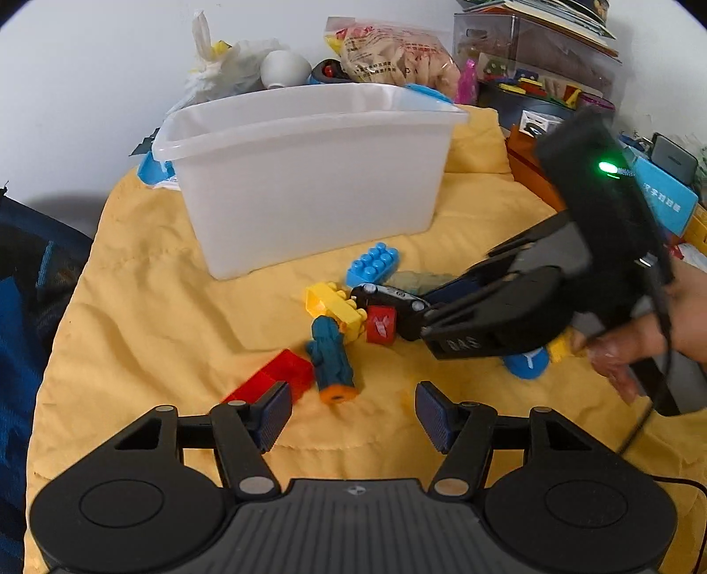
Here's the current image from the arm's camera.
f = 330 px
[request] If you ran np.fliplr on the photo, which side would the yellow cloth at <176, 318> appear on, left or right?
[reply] Right
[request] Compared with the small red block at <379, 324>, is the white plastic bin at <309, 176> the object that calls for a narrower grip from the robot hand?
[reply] No
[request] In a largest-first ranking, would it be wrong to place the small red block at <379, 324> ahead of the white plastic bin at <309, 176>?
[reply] Yes
